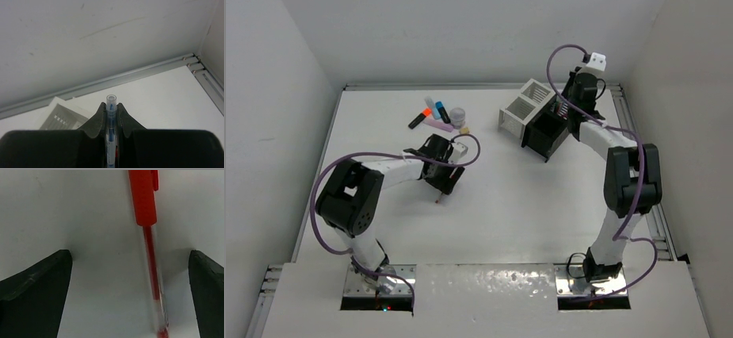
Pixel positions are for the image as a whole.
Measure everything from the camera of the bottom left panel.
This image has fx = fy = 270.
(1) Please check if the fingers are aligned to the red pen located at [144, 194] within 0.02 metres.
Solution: No.
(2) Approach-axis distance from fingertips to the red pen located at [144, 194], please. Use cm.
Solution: About 1.0 centimetres along the axis.
